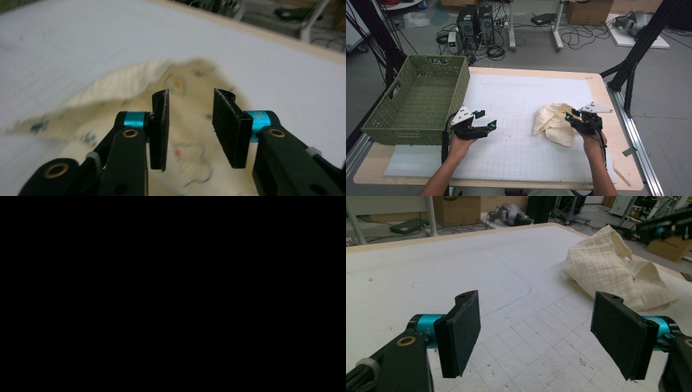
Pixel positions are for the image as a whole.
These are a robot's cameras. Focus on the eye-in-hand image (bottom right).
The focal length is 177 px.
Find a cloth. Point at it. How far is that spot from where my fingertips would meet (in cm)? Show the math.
Where the fingertips would meet: pixel (535, 303), depth ~ 11.2 cm
Cloth: pixel (611, 269), depth ~ 26.2 cm
Forward = object depth - fingertip depth = 26.2 - 11.2 = 15.0 cm
Right of the fingertips ~ 12.8 cm
Down from the fingertips ~ -4.2 cm
Total distance = sqrt(forward**2 + right**2 + down**2) = sqrt(15.0**2 + 12.8**2 + (-4.2)**2) = 20.2 cm
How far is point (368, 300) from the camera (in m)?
0.206
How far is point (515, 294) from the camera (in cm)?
26.1
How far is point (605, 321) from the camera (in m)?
0.090
